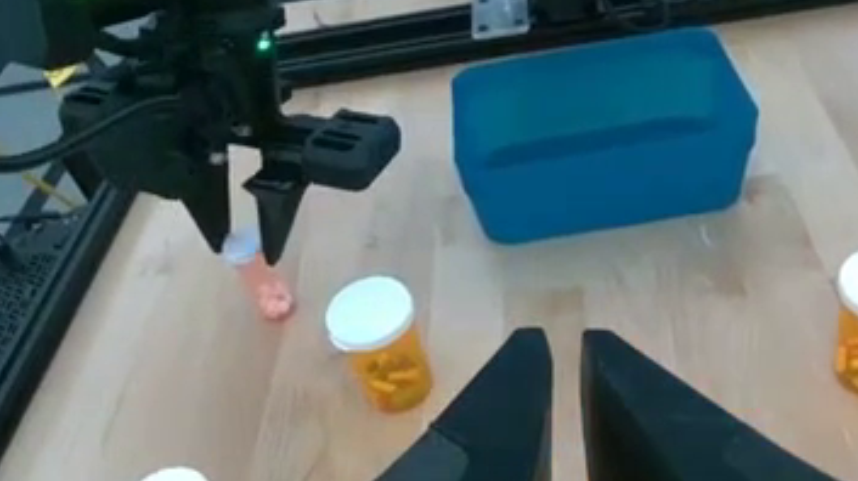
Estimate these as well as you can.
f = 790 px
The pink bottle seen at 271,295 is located 41.1 centimeters from the end effector's fingertips.
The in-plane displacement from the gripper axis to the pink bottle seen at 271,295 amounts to 15.1 centimeters left and 15.0 centimeters down.
